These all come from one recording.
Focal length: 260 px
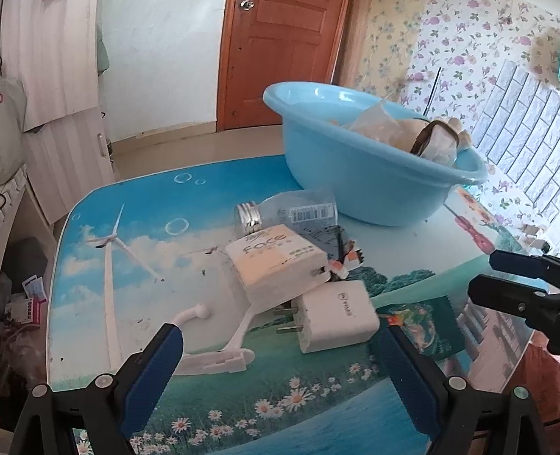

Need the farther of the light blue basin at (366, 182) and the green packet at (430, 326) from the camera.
light blue basin
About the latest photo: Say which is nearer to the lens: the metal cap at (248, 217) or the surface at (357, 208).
metal cap at (248, 217)
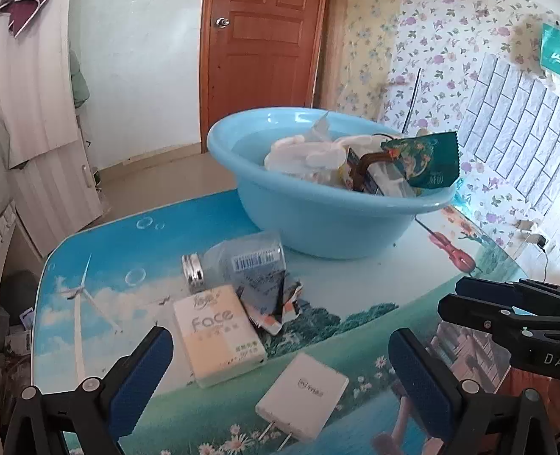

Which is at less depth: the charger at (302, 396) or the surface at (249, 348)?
charger at (302, 396)
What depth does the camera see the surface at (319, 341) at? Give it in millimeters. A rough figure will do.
179
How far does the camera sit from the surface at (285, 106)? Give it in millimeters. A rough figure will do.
1809
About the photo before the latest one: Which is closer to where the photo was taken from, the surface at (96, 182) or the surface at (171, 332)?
surface at (171, 332)
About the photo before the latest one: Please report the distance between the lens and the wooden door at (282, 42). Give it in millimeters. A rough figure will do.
1407
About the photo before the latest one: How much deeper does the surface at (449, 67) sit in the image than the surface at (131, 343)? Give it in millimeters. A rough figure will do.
917
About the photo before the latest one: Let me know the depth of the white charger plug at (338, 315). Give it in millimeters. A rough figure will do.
141
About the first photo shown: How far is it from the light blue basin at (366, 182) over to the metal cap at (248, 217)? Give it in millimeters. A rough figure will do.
99
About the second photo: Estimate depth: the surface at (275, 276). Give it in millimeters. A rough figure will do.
193
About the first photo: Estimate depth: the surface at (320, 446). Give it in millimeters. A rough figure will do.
103
